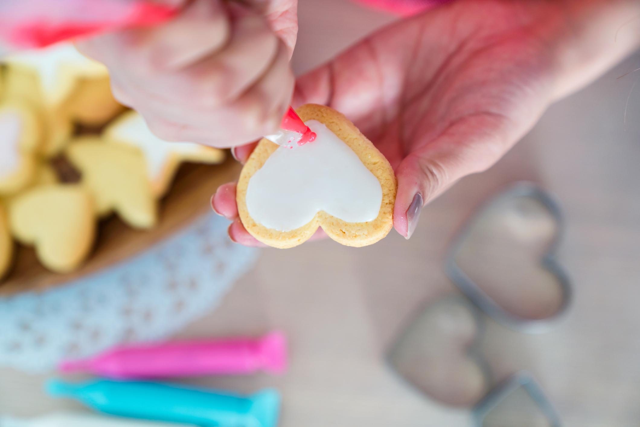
To grasp the white icing on cookie at (313,184), the gripper must open about 4.8cm.
The cookie with white icing at (318,186) is roughly 5.9cm across.
Checking the white icing on cookie at (313,184) against the metal heart cookie cutter at (489,252), the farther from the camera turns out to be the metal heart cookie cutter.
The true width of the metal heart cookie cutter at (489,252) is 7.6cm.
The cookie with white icing at (318,186) lies at roughly 20.3cm from the camera.
